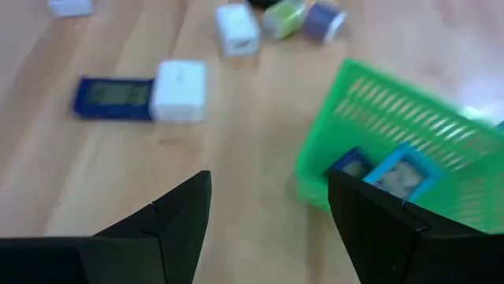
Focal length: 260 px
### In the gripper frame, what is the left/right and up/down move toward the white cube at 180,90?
Left: 6.6 centimetres, then up: 2.1 centimetres.

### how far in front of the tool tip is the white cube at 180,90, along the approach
10.8 centimetres.

